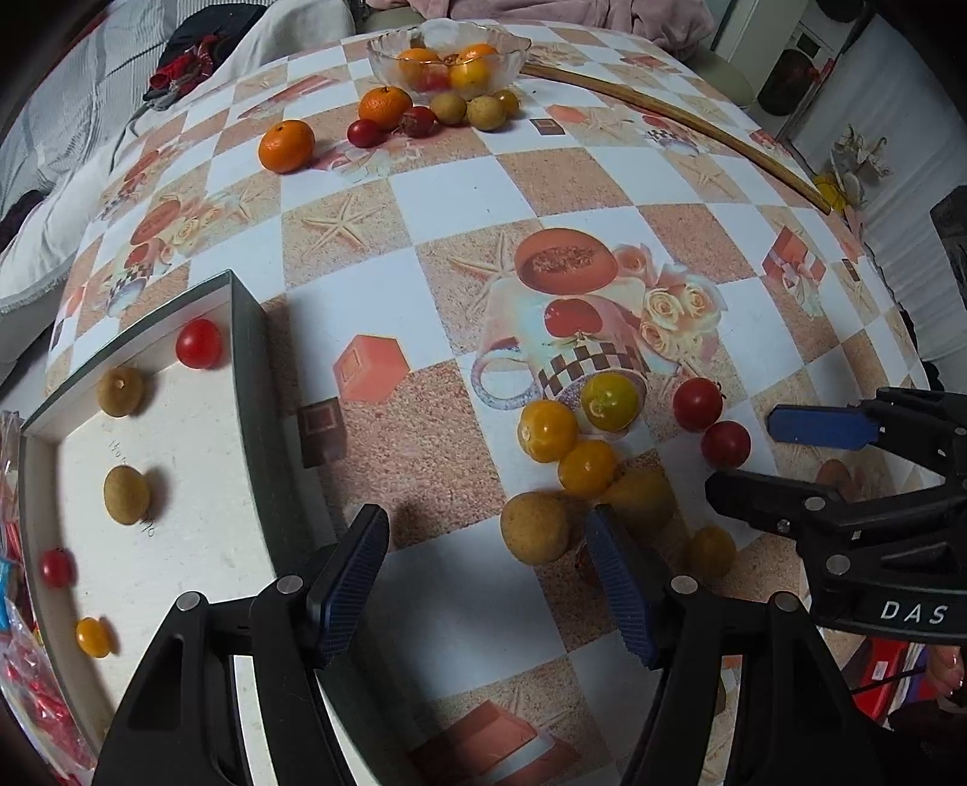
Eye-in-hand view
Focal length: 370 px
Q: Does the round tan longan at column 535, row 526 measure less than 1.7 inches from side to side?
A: yes
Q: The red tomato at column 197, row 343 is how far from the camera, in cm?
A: 12.4 centimeters
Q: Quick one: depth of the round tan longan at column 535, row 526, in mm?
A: 113 millimeters
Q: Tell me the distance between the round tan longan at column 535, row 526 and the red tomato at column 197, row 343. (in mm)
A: 156 millimeters
